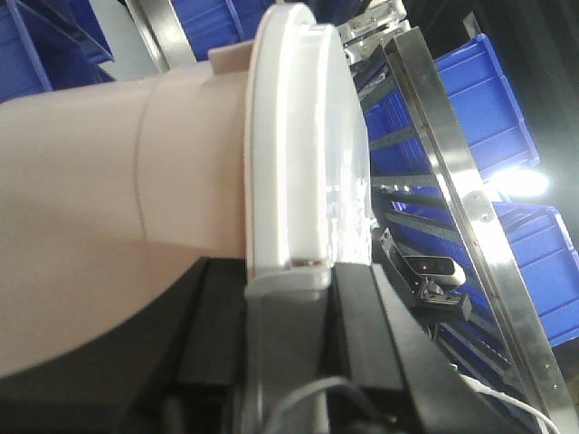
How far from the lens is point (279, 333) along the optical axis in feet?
0.300

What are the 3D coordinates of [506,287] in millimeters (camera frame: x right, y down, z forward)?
(486, 194, 976)

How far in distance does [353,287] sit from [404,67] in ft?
3.003

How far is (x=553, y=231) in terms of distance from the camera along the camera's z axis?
3.574 feet

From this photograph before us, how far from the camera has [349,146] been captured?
179 millimetres

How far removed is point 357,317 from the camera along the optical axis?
0.287 ft

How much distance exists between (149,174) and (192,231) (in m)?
0.020

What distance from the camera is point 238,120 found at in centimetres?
11.8

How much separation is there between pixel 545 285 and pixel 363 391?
1.224 m

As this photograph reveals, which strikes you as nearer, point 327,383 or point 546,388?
point 327,383

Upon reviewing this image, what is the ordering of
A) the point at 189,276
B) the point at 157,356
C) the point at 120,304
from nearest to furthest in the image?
the point at 157,356, the point at 189,276, the point at 120,304

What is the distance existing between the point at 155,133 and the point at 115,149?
0.045 feet

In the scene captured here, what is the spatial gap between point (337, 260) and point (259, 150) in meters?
0.062

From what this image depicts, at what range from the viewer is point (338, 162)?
0.154 meters

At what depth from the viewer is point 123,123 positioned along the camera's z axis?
13.7 cm

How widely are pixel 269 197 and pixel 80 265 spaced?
2.68 inches

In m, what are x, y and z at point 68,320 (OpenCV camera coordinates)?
(-0.062, 0.036, 0.133)

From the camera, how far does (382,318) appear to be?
0.290 feet

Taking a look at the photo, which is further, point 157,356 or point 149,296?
point 149,296

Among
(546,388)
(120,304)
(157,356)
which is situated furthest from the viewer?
(546,388)

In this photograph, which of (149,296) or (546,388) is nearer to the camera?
(149,296)

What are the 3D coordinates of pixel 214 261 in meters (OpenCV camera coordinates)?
(-0.016, 0.015, 0.108)

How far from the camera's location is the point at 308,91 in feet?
0.356
